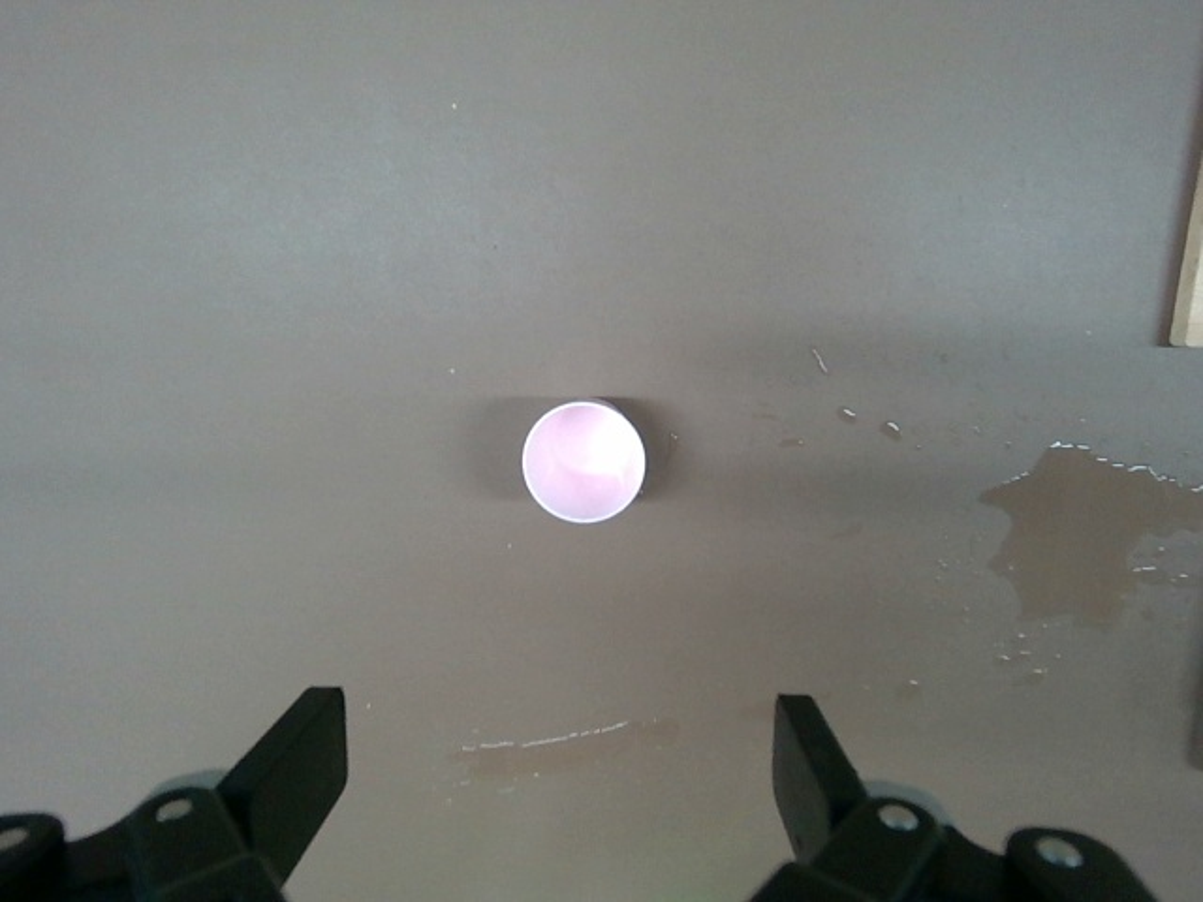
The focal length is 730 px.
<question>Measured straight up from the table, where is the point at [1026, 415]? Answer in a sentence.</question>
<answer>Its height is 0.000 m.</answer>
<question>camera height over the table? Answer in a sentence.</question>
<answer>The camera is at 0.520 m.</answer>
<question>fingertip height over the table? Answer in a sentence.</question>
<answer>The tips are 0.376 m up.</answer>
